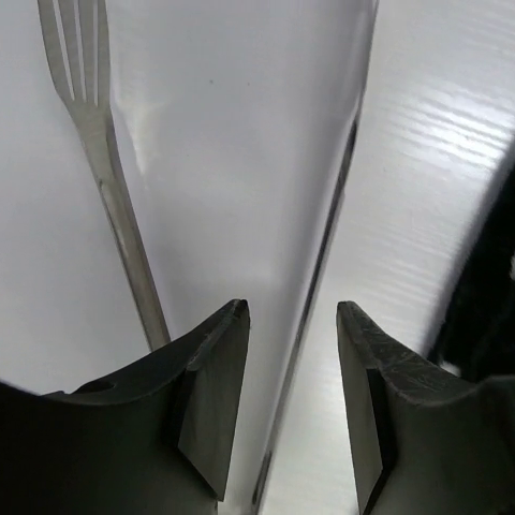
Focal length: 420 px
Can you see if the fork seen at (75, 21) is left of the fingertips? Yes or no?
yes
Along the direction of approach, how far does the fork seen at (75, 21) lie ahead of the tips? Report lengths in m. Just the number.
0.109
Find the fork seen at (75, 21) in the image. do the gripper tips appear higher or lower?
lower
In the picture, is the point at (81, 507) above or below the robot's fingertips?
below
